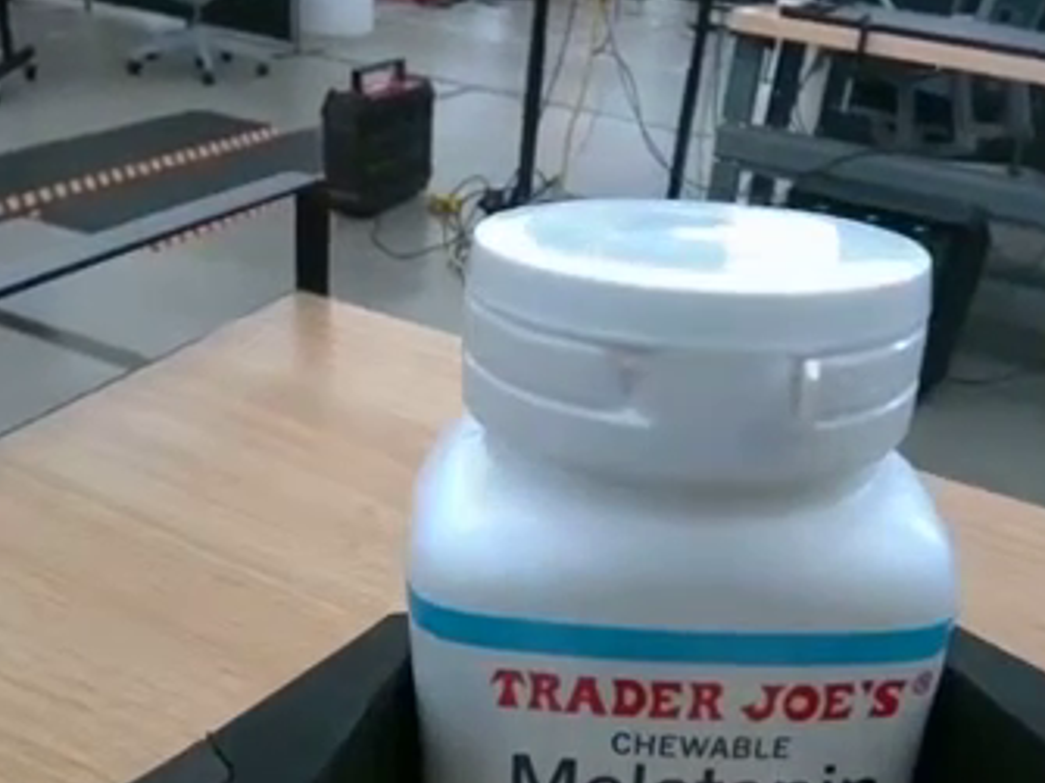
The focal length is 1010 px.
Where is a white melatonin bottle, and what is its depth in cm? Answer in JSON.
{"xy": [678, 606], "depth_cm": 8.2}
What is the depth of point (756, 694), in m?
0.084
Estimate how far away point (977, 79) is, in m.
2.956
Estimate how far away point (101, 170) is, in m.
2.850
